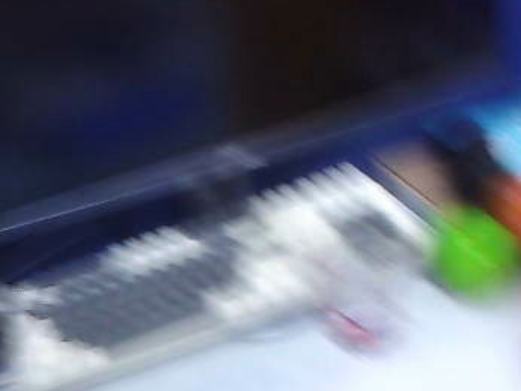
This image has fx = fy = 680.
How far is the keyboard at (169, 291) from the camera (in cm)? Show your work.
True size ≈ 45.4 cm
Edge pixels: (3, 350), (406, 208)
Apparent size = √((406 - 3)² + (350 - 208)²) = 427 px
Depth = focal length · true size / apparent size = 680 · 45.4 / 427 = 72.3 cm
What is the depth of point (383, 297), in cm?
62.2
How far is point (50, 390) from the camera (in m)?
0.634
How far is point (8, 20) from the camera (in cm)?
51.9
